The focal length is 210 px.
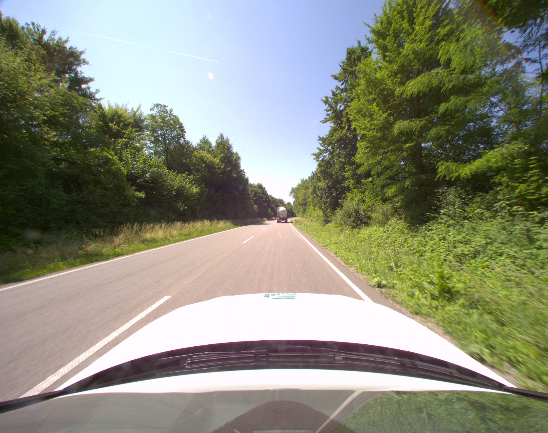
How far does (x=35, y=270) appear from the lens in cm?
575

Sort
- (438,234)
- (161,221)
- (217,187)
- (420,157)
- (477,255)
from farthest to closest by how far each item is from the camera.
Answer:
(217,187) > (161,221) > (420,157) > (438,234) > (477,255)

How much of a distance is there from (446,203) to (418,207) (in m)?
1.15

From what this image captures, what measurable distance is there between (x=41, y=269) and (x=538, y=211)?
13263mm

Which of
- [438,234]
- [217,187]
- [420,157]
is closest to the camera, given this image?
[438,234]

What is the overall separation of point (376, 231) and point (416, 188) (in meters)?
3.24

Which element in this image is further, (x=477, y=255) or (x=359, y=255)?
(x=359, y=255)

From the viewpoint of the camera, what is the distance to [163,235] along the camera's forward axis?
13.3 metres

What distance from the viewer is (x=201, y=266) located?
6.45 metres

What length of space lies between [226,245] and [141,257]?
4.16m

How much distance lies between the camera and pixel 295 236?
15362 millimetres

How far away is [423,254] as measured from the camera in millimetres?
7206

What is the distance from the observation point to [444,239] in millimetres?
7072

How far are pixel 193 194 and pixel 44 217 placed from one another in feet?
57.8

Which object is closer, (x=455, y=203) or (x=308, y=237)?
(x=455, y=203)

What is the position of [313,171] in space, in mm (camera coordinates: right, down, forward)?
(5920, -7028, 33754)

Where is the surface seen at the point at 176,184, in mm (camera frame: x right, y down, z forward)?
(-12077, -3689, 24500)

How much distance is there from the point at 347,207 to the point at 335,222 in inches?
171

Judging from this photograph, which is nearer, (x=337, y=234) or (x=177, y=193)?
(x=337, y=234)

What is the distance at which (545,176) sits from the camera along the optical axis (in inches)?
211

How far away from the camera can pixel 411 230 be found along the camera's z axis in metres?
9.47

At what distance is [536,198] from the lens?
541 centimetres

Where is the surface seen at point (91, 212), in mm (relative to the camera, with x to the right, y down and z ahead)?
(-10771, -136, 11815)
